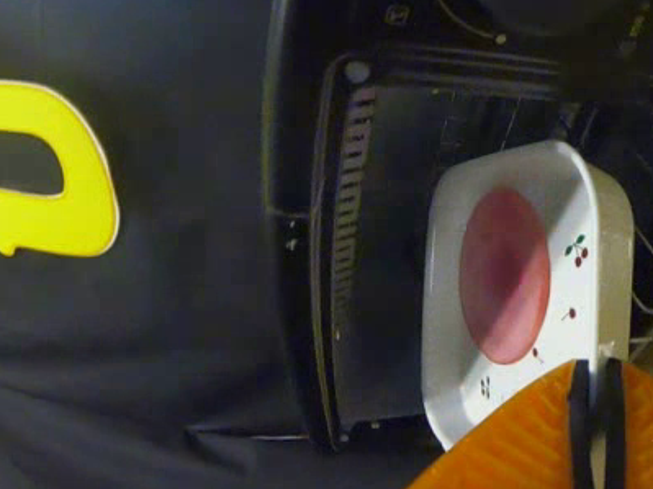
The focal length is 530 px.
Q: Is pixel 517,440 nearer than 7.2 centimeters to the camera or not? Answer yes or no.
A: no
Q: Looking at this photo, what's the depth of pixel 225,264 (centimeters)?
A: Approximately 74.3 centimeters.
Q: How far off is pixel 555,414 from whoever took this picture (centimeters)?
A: Close to 11.3 centimeters.
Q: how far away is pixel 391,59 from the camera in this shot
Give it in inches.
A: I'd say 4.2 inches.
